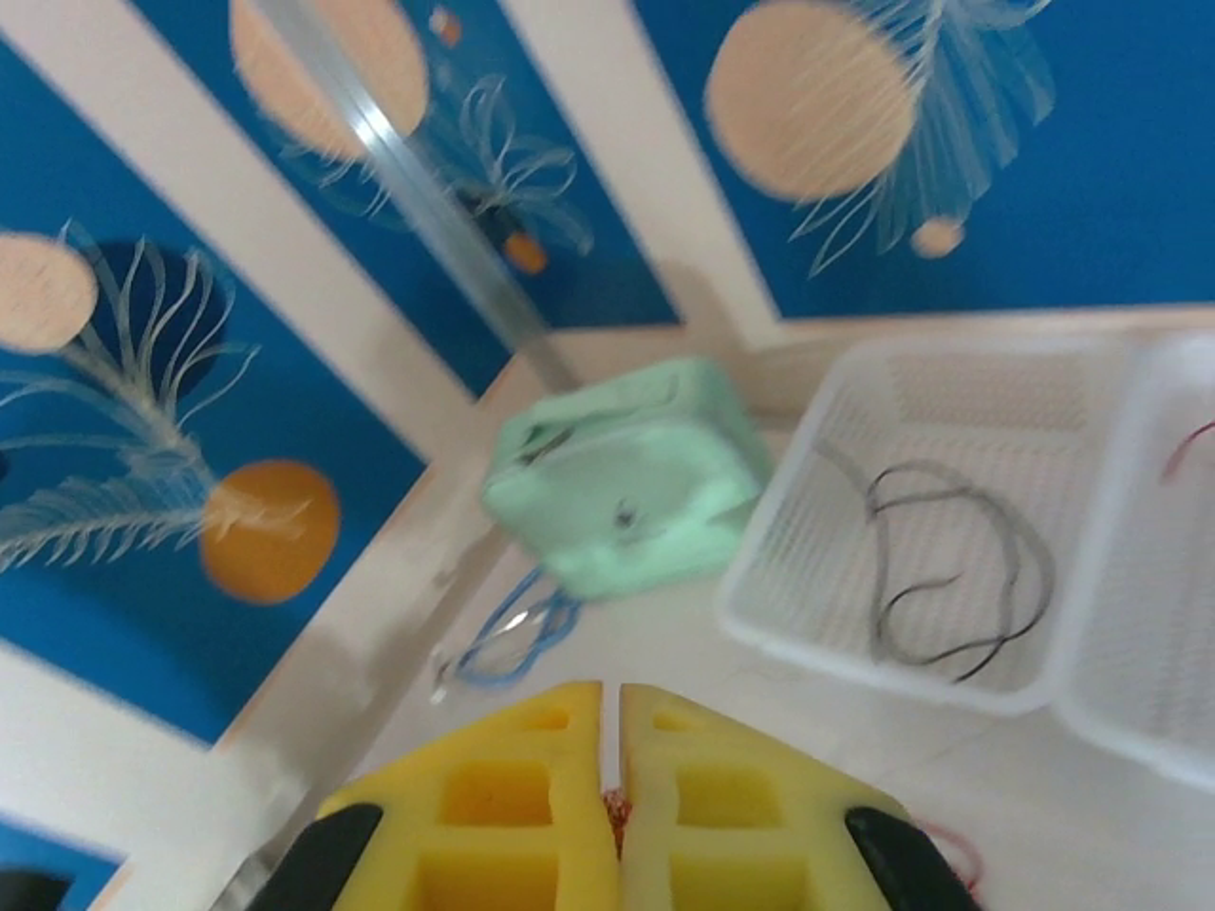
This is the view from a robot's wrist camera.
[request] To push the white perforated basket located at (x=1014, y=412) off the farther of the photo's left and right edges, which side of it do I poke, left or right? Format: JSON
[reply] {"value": "right"}
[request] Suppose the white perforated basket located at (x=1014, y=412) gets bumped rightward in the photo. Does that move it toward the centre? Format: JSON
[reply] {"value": "no"}
